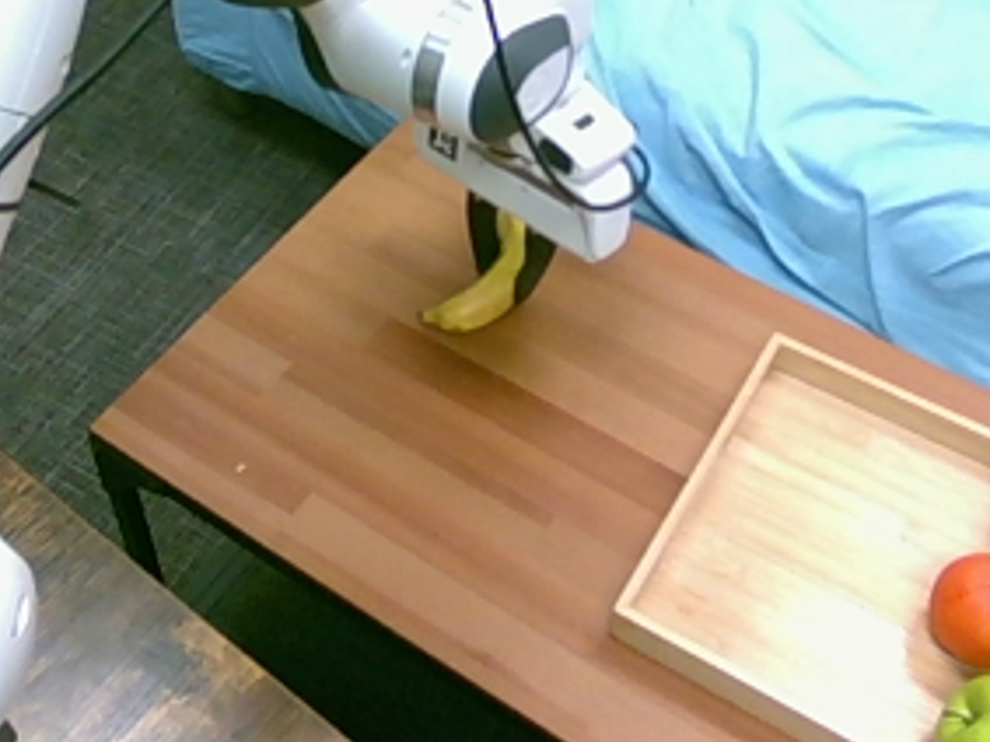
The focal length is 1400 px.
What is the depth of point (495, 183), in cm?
111.6
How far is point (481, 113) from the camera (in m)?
0.923
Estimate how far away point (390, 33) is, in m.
0.942
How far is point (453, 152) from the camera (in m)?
1.139
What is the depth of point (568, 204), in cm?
106.1
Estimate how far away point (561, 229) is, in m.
1.078
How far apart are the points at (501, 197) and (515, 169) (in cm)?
3.3
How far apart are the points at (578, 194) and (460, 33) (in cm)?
17.9
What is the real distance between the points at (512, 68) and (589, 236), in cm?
19.2
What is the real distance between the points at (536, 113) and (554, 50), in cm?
4.6
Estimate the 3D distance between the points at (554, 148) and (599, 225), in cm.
7.0
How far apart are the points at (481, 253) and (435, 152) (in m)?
0.097
